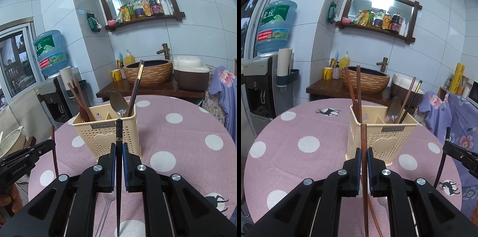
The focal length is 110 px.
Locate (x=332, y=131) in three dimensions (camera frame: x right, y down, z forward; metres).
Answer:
(-0.094, 0.047, 0.379)

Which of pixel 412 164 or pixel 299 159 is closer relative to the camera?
pixel 299 159

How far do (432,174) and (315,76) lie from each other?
947 mm

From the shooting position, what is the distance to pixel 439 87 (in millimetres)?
1042

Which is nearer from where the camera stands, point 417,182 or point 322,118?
point 417,182

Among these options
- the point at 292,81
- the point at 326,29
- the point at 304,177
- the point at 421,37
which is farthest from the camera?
the point at 421,37

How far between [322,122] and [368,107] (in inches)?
9.35

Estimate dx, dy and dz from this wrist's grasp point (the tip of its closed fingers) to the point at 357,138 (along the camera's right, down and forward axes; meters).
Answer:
(-0.008, -0.003, 0.071)

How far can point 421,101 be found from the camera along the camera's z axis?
729 millimetres

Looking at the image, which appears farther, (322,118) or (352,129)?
(322,118)

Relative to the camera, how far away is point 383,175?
7.1 centimetres

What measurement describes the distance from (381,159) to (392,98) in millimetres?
615

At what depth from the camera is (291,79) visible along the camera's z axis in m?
0.58

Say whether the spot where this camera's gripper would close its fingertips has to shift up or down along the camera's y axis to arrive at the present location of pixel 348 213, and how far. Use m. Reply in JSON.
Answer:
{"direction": "down", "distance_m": 0.155}

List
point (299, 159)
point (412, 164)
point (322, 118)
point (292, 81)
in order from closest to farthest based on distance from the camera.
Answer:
point (299, 159) < point (412, 164) < point (322, 118) < point (292, 81)

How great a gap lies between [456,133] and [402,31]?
102.8 cm

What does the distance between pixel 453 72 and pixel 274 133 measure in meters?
1.67

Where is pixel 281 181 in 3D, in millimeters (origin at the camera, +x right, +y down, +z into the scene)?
(-191, 147, 187)

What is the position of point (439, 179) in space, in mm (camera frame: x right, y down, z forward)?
(266, 202, 258)

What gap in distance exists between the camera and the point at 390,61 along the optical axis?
98.1 cm

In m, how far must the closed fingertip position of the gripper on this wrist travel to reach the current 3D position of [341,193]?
0.07

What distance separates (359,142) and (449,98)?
1151 mm

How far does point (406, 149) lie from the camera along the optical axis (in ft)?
1.20

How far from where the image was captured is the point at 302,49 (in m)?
0.61

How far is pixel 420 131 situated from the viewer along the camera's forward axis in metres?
0.49

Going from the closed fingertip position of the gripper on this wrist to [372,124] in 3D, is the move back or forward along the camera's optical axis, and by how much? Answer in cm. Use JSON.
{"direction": "forward", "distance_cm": 5.7}

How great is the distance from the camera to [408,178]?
0.26 meters
